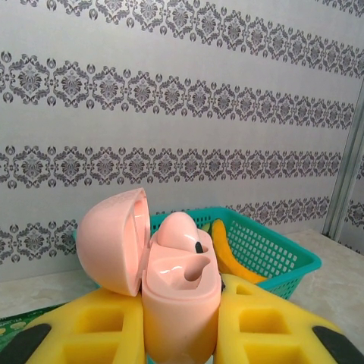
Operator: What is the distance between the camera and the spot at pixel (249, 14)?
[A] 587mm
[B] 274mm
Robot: A
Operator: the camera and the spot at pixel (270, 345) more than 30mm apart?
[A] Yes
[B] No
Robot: A
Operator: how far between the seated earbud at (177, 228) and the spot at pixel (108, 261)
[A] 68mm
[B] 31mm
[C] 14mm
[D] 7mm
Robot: B
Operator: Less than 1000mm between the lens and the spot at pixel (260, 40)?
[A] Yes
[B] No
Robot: A
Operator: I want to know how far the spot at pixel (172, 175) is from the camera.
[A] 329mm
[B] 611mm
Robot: B
